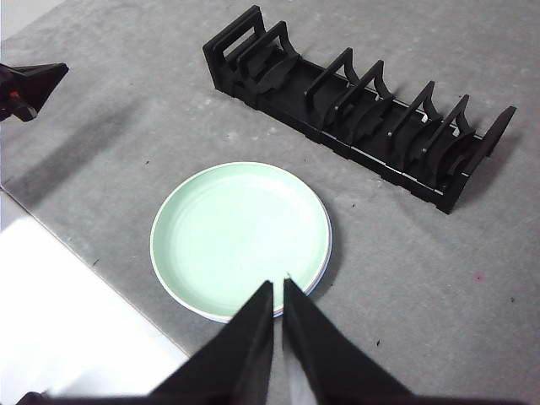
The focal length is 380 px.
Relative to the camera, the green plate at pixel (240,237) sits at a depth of 463 mm.
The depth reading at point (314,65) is 588 mm.
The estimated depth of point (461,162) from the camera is 465 mm.
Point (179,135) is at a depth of 576 mm.
